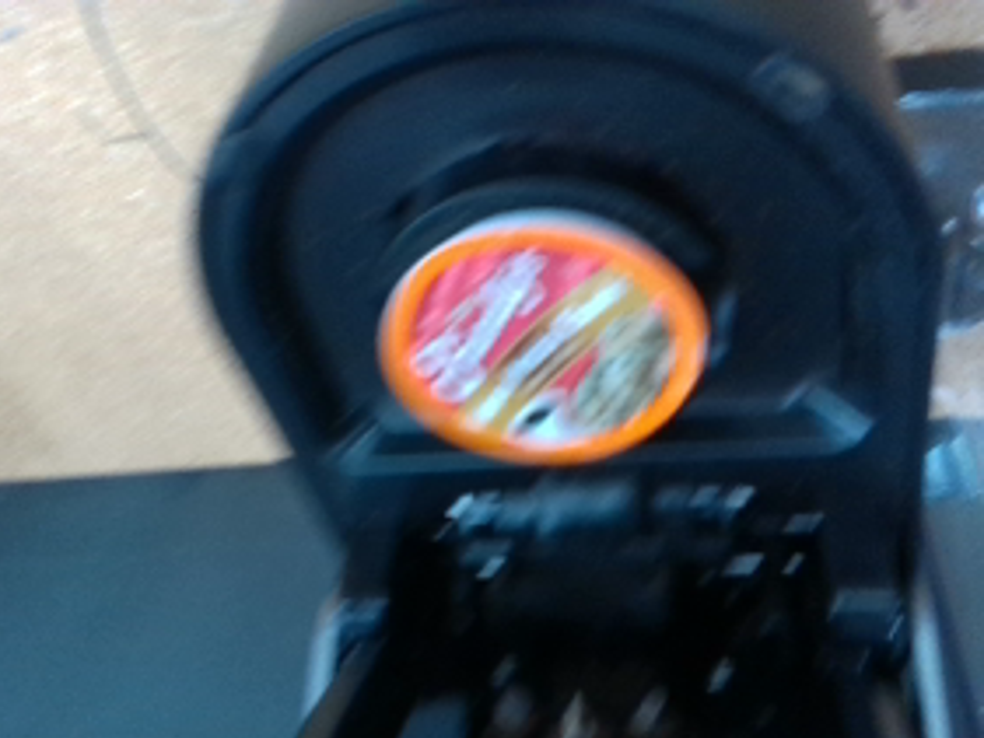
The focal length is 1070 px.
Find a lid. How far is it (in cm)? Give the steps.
Location: (484, 218)
Edges: (206, 268), (937, 293)
Span in pixels = sqrt((937 - 206)**2 + (293 - 268)**2) = 731 px
Real span ~ 11.5 cm
Distance = focal length * real span / span in pixels = 1070 * 11.5 / 731 = 16.8 cm
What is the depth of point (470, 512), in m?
0.22
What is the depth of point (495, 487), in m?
0.21
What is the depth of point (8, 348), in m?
0.62
